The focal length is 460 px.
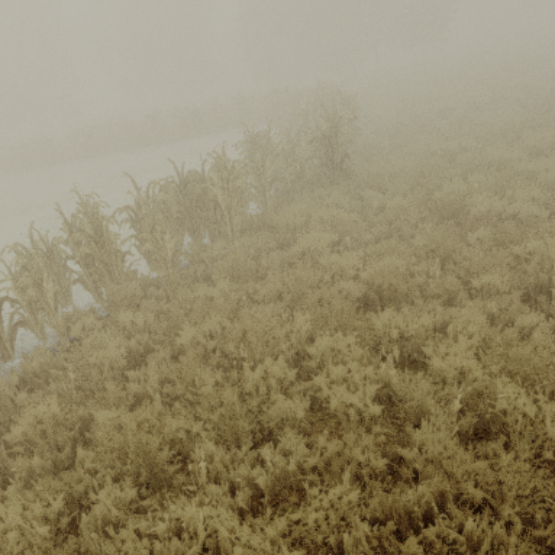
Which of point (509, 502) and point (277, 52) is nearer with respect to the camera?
point (509, 502)

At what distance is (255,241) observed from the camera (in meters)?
8.83

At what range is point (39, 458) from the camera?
4.16 meters

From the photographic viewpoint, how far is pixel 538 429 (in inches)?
163

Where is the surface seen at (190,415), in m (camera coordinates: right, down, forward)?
(-0.90, 1.41, 4.54)

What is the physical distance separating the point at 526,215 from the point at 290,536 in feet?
23.0

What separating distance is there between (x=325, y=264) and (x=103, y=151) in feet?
81.3

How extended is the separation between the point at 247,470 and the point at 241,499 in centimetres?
27

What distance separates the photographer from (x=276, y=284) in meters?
7.06

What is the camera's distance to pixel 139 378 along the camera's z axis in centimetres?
554

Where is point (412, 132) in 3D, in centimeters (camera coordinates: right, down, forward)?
(395, -435, 1556)

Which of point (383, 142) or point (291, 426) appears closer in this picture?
point (291, 426)

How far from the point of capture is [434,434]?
4.03 meters

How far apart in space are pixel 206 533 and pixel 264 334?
118 inches

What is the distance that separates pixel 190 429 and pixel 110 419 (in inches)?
36.2

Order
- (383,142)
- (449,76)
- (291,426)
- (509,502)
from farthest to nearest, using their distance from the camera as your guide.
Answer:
(449,76), (383,142), (291,426), (509,502)

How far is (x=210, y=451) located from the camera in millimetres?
4142

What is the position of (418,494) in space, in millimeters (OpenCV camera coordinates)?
(1019, 1634, 3544)

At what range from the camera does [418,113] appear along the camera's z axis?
60.4ft

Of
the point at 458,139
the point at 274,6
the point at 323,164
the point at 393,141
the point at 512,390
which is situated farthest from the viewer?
the point at 274,6

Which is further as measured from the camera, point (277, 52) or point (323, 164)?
point (277, 52)

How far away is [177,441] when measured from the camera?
436cm
